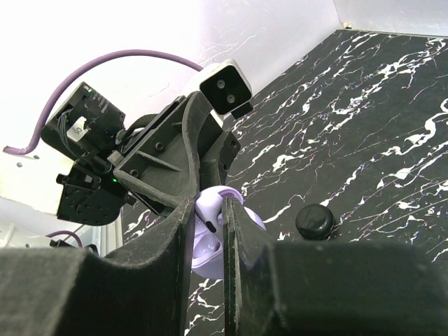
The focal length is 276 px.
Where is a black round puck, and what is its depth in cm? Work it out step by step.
Pixel: (314, 220)
Edge pixels: (295, 222), (334, 222)
Apparent span = 334 - 295 = 39 px
True span: about 4.9 cm
Depth = focal length * true span / apparent span = 276 * 4.9 / 39 = 34.7 cm
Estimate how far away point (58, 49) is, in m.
0.546
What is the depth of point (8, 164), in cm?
27.9
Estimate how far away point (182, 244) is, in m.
0.111
